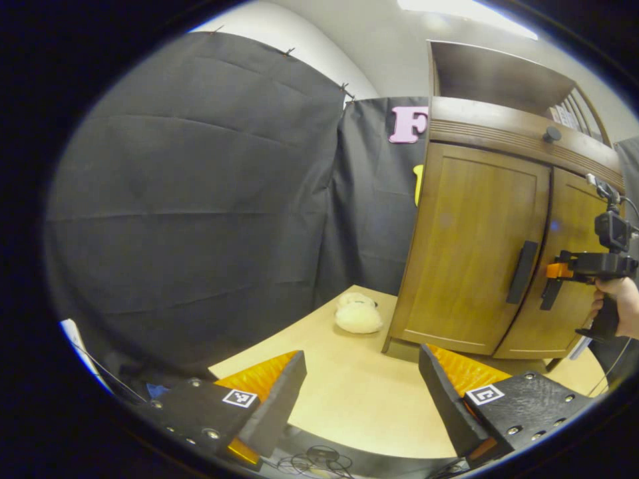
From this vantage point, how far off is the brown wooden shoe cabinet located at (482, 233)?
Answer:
31.3 cm
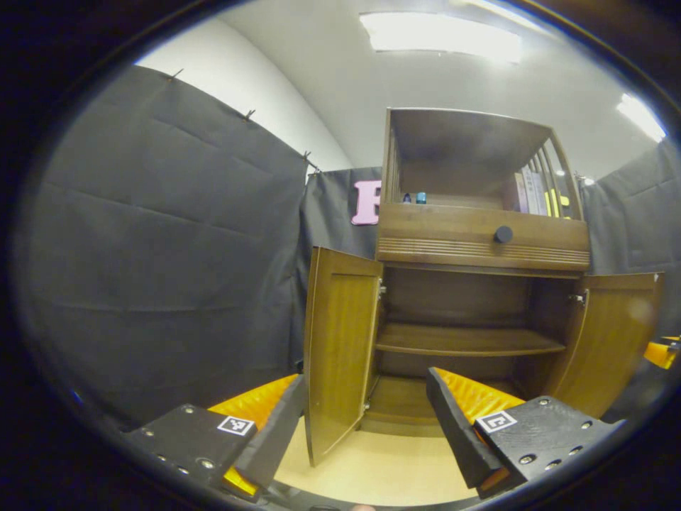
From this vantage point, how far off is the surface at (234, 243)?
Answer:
87.9 cm
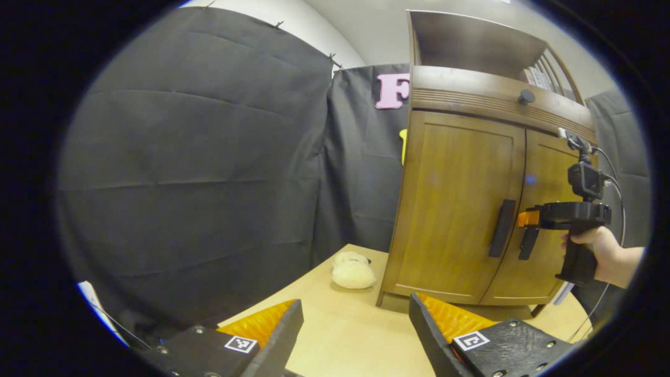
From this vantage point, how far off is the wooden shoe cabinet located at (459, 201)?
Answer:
35.4 cm
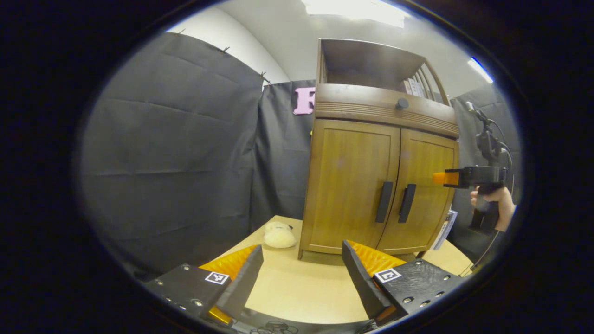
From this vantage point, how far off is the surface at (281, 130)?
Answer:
111.5 cm
